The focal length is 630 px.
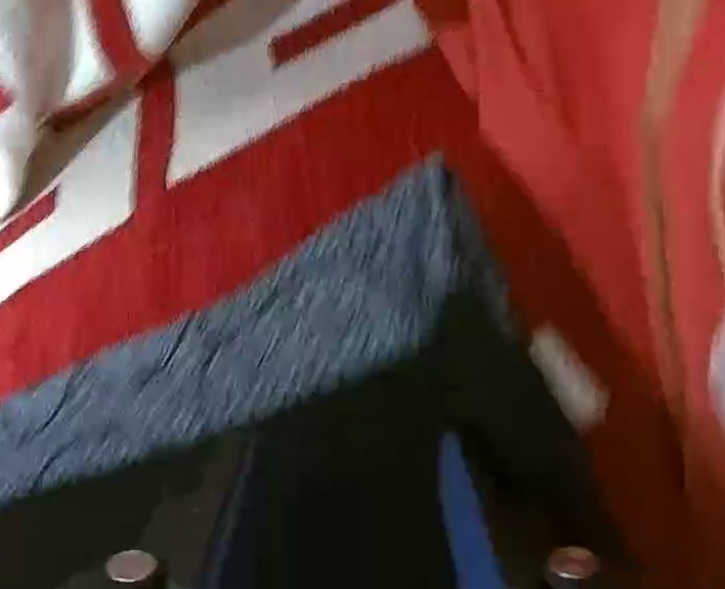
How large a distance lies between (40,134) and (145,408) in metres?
0.149

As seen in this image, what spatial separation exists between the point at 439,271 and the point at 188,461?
0.079 m

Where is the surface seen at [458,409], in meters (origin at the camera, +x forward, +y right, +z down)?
(0.136, 0.021, 0.025)

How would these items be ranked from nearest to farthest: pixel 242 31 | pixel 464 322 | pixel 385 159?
pixel 464 322, pixel 385 159, pixel 242 31

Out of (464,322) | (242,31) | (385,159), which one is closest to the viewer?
(464,322)

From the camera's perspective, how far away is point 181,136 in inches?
9.09

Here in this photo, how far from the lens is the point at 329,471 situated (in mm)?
141

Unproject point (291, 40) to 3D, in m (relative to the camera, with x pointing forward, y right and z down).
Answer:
(0.228, -0.027, -0.097)

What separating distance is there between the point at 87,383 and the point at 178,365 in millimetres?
35

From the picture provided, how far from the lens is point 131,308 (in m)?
0.214

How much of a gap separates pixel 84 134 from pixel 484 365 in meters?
0.206

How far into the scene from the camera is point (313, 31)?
22.5 cm

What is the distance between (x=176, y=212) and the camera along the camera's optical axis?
0.719 feet

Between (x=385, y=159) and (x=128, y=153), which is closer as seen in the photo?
(x=385, y=159)

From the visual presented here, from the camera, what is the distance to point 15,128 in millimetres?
217

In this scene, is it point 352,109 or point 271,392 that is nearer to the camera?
point 271,392

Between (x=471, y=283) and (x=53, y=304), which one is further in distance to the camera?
(x=53, y=304)

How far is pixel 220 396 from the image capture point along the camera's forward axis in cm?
15.8

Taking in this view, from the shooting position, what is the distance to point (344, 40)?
0.219 m

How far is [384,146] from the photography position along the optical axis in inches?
7.77

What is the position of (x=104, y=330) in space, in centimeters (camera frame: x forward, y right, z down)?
(21.5, -9.3, 1.3)

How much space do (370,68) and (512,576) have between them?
0.591 ft
